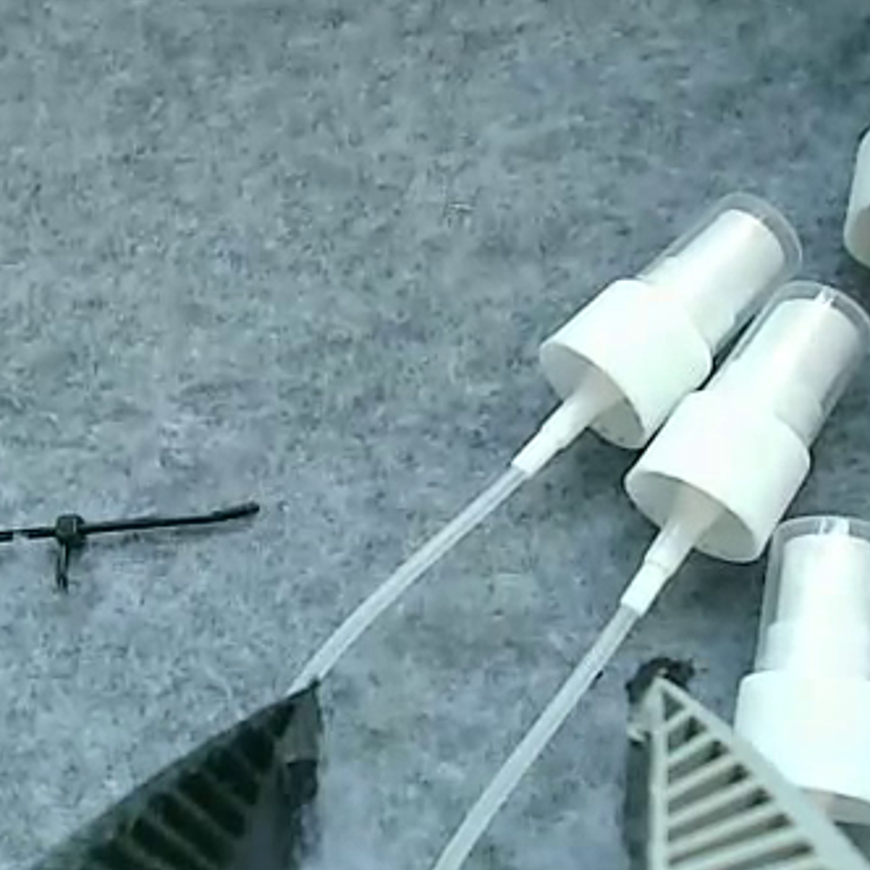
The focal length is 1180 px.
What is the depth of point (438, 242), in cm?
21.8
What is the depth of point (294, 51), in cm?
23.8
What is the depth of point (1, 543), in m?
0.217
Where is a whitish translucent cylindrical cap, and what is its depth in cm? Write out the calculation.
Pixel: (811, 336)
Edge pixels: (754, 322), (847, 381)
Size in pixels = √((847 − 754)² + (381 − 322)²) = 110 px
Real size ≈ 1.7 cm
Distance from the camera = focal length × real size ÷ size in pixels = 1180 × 1.7 ÷ 110 = 18.2 cm
